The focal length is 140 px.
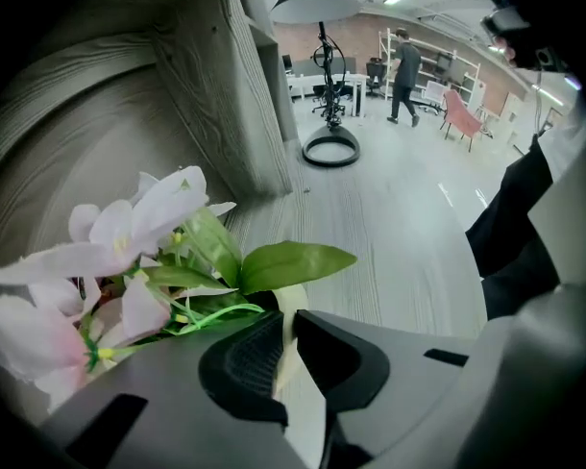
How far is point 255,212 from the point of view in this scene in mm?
265

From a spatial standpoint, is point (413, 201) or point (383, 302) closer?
point (383, 302)

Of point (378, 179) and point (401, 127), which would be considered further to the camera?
point (401, 127)

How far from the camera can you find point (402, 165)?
279mm

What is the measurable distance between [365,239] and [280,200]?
6.45 inches

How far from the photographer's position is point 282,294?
10.8cm

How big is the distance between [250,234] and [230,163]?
4.99 inches

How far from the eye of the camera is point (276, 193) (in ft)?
0.918

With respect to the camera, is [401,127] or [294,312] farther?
[401,127]

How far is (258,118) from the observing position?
163 mm

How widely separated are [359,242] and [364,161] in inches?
8.47

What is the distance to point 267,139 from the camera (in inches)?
7.49

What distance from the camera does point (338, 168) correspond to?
29.7 cm

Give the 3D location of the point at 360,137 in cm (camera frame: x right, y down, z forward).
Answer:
(20.0, -28.5, 36.3)

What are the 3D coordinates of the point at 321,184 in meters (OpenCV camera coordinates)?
(0.057, -0.101, 0.279)

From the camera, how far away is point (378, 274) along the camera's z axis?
17.4cm

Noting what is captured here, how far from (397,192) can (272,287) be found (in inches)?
11.19

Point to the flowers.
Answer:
[125,241]
